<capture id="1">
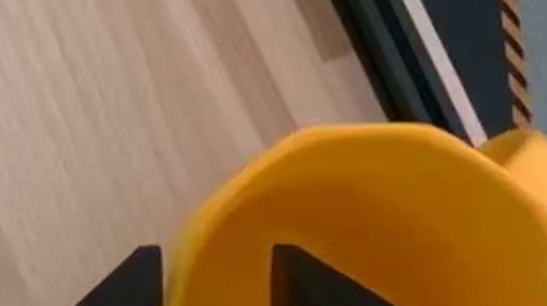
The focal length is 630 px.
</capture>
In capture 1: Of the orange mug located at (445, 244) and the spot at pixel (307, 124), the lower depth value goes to the orange mug located at (445, 244).
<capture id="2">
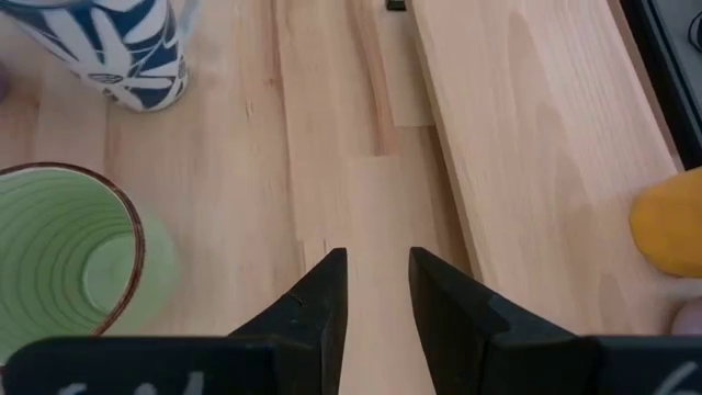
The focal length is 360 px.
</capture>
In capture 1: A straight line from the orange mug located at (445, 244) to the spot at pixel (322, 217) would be 0.03 m long.
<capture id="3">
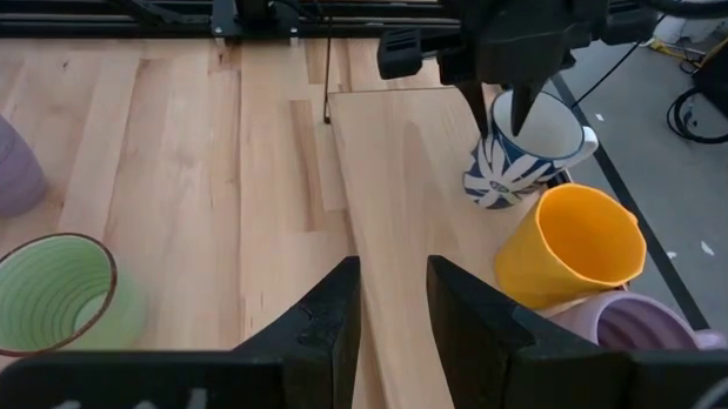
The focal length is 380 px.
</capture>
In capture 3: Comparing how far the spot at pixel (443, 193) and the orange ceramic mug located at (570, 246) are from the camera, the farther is the spot at pixel (443, 193).
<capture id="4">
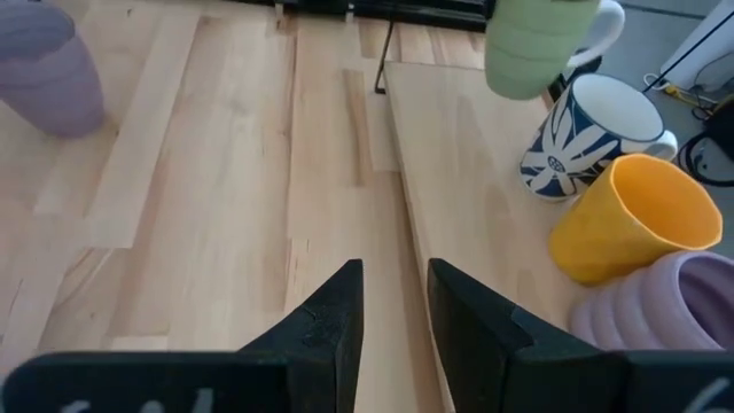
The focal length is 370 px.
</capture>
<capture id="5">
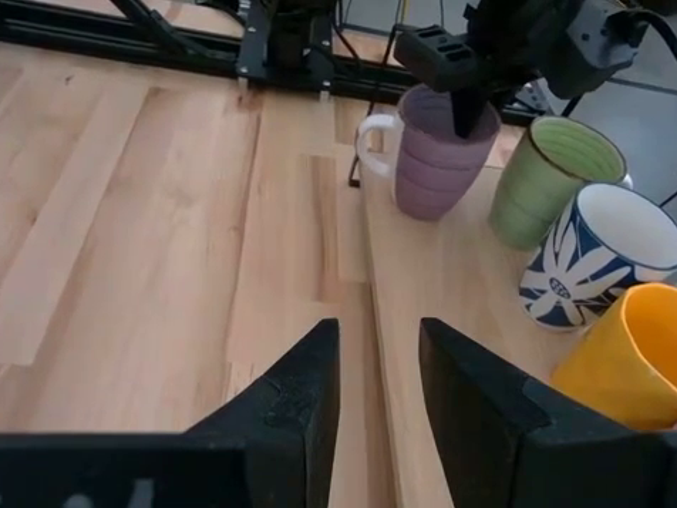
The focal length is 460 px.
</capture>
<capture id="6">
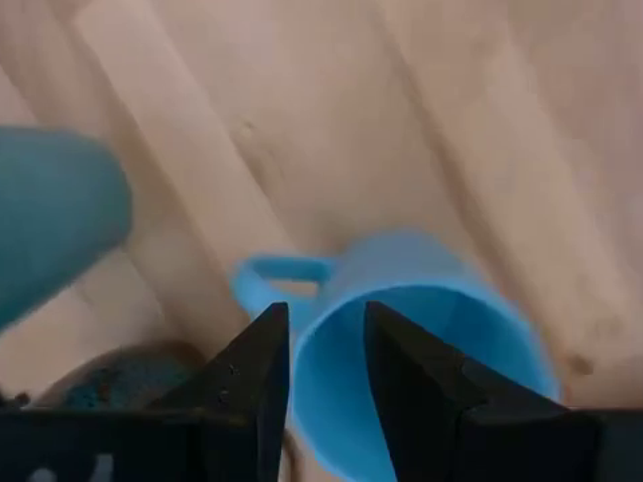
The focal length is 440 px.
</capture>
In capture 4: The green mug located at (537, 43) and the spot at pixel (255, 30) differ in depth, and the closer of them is the green mug located at (537, 43).
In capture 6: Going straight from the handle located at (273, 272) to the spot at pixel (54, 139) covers 0.13 m.
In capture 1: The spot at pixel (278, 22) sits 0.28 m from the camera.
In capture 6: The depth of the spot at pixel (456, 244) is 0.23 m.
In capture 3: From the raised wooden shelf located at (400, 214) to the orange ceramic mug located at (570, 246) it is 0.16 m.
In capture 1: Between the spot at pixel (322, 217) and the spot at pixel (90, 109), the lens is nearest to the spot at pixel (322, 217).
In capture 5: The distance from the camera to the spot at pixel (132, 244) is 0.42 m.
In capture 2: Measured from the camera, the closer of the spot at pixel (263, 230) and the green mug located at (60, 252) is the green mug located at (60, 252).
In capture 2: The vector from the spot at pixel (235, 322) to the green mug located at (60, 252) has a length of 0.11 m.
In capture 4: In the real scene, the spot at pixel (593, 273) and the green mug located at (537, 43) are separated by 0.21 m, point to point.
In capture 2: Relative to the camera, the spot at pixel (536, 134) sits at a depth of 0.28 m.
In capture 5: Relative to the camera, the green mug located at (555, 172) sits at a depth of 0.37 m.
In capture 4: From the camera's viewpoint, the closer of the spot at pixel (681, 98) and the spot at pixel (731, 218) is the spot at pixel (731, 218).
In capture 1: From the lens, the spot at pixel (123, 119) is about 0.21 m away.
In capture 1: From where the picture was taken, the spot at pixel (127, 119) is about 0.21 m away.
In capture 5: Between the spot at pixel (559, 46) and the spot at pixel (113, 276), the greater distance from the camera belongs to the spot at pixel (113, 276).
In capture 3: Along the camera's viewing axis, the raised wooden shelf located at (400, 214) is 0.40 m out.
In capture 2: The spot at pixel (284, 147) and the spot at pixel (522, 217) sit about 0.19 m from each other.
